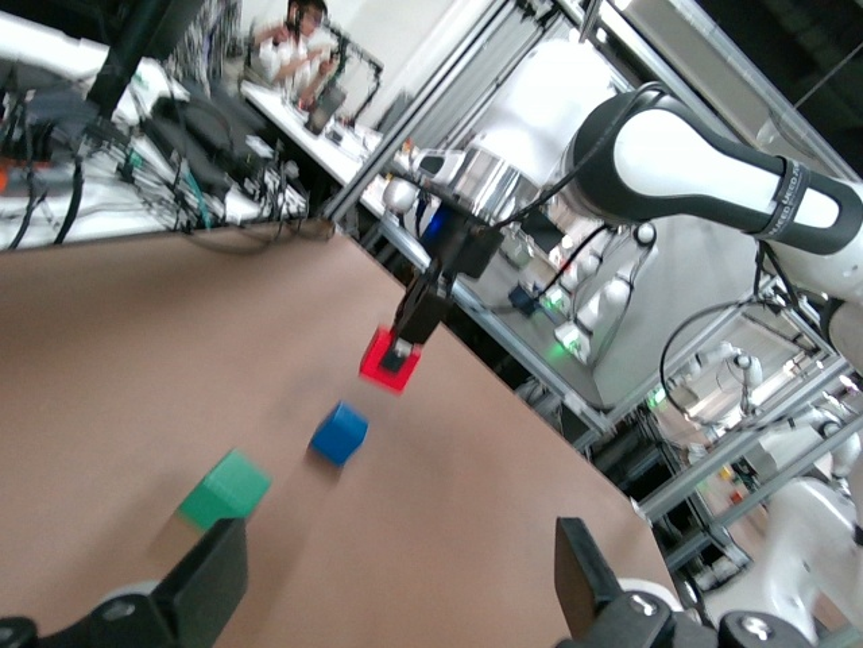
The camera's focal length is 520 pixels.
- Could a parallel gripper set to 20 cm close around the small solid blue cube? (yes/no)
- yes
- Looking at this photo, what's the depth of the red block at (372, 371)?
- Maybe 62 cm.
